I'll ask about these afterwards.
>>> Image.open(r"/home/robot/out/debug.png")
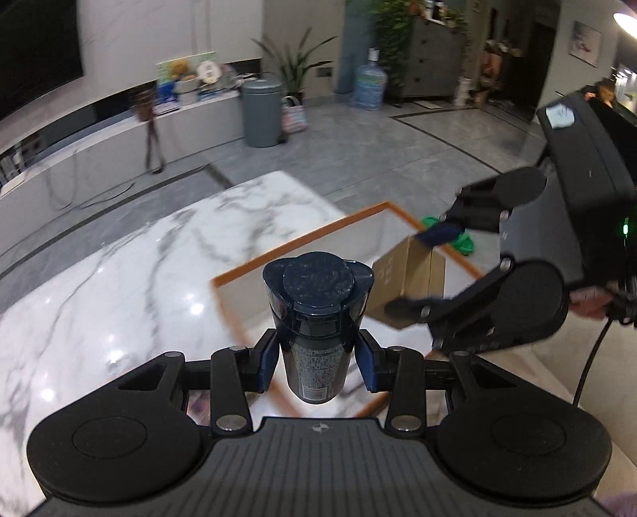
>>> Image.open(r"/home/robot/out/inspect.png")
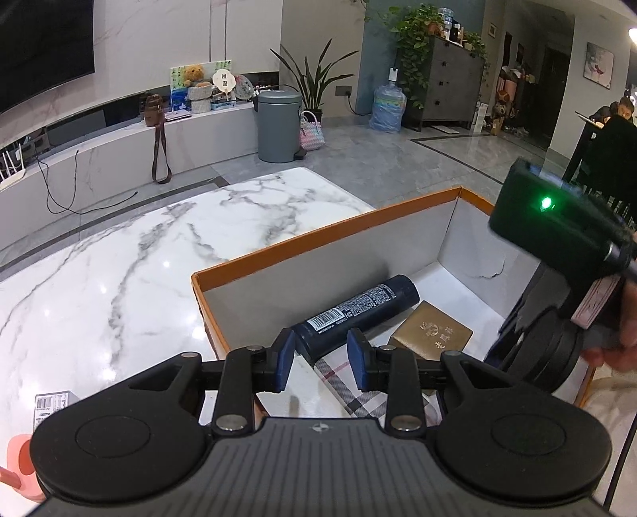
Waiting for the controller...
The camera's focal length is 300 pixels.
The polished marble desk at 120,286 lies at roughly 0.31 m from the camera.
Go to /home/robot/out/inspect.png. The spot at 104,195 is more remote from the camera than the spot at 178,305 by 0.96 m.
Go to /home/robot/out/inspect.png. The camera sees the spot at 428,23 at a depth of 1.81 m.
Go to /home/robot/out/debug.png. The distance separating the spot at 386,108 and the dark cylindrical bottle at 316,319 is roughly 2.89 m.
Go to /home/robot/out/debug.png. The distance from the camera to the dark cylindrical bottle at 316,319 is 0.09 m.
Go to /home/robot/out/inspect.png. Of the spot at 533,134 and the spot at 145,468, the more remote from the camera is the spot at 533,134.
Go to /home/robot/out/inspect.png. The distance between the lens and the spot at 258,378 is 0.09 m.
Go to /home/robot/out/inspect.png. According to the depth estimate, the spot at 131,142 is 1.22 m from the camera.
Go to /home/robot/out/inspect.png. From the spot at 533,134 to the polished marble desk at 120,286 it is 5.32 m.
